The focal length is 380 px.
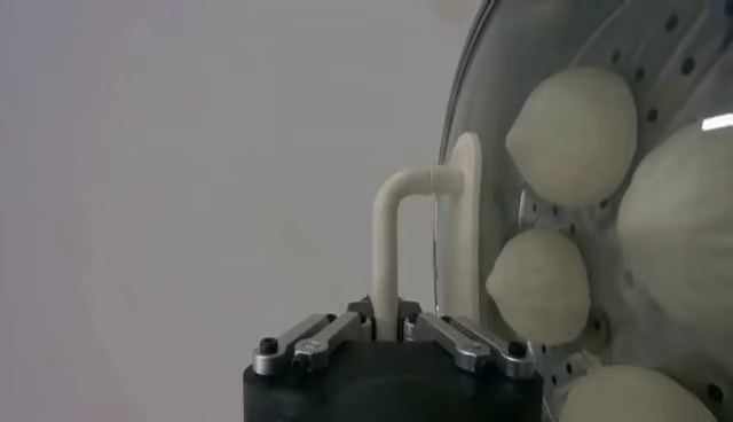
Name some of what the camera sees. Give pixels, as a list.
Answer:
- steamed baozi (572, 119)
- glass lid (460, 248)

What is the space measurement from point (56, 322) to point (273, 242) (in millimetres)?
296

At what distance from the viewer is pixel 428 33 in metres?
0.519

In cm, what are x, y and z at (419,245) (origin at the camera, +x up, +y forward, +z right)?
(-3.9, 52.0, 7.3)

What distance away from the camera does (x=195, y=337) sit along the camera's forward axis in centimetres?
49.3

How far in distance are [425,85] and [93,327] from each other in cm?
54.4

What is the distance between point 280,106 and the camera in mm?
505

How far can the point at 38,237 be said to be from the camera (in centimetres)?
48.4

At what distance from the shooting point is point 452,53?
521 millimetres

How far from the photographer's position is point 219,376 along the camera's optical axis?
0.493m

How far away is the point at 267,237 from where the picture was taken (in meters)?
0.501

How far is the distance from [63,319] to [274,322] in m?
0.271

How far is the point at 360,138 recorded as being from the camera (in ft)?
1.676

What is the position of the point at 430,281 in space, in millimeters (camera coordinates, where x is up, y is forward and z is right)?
(-88, 519, 87)

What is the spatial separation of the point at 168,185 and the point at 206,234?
82mm
